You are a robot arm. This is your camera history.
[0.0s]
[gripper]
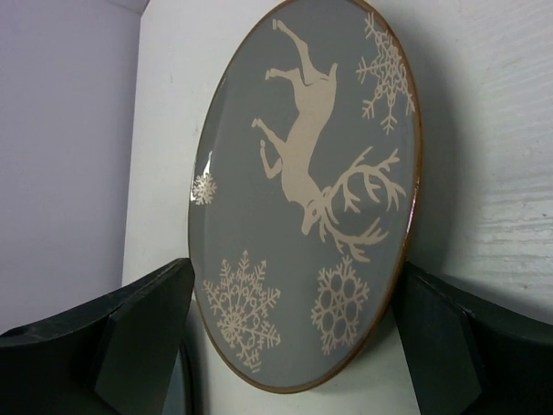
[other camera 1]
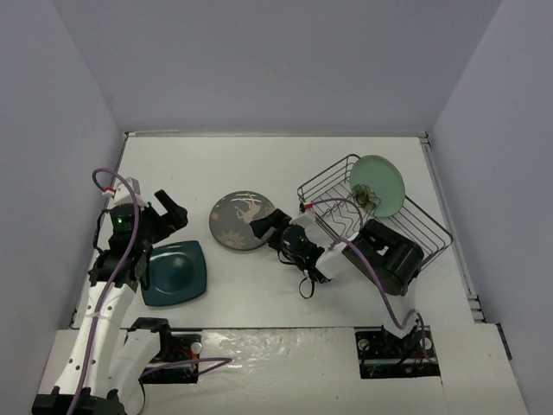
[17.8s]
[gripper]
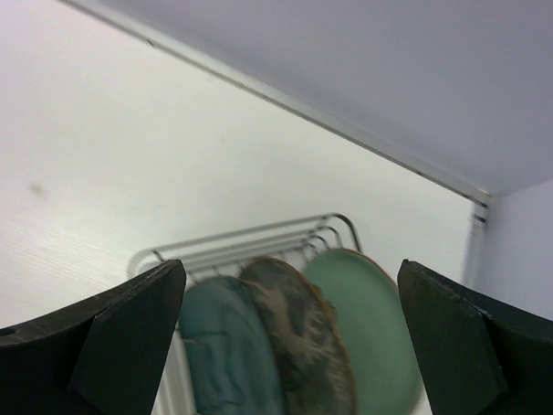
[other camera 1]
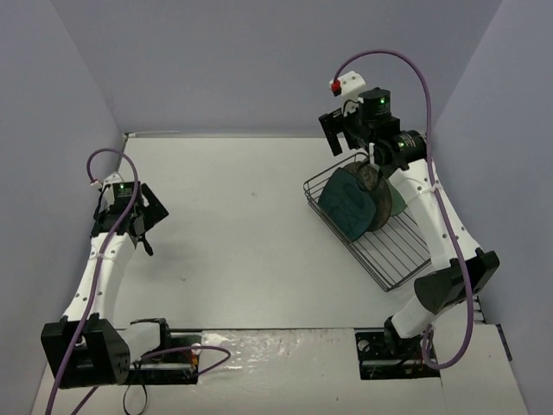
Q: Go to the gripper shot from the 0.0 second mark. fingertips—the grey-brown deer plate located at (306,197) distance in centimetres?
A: 5.9
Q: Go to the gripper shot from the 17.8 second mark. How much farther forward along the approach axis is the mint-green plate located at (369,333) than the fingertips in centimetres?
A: 7.4
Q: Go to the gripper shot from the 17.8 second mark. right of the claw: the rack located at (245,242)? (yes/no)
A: No.
